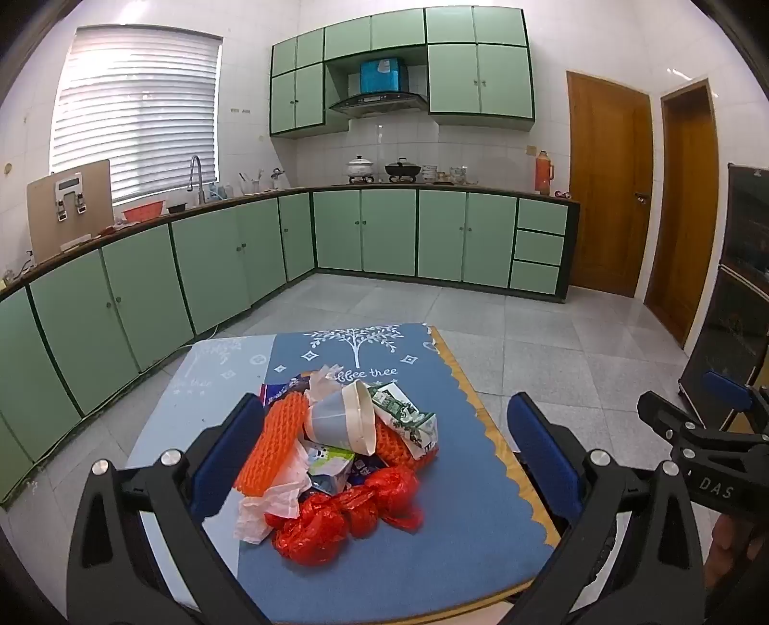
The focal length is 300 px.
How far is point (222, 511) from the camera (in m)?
0.244
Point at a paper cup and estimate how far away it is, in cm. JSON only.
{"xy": [340, 419], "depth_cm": 30.5}
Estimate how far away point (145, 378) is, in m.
1.168
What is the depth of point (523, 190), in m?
2.155
